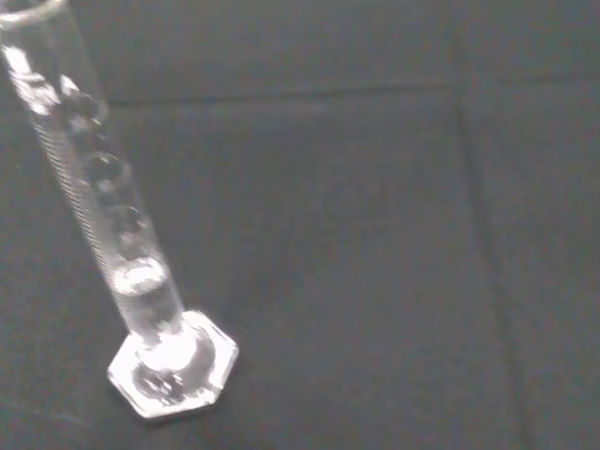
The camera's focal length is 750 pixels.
the cylinder at pixel 107,203 depth beyond pixel 37,44: 1.9 inches
nearer item, pixel 396,165 vs pixel 511,272: pixel 511,272
more remote of pixel 344,73 and pixel 596,181: pixel 344,73
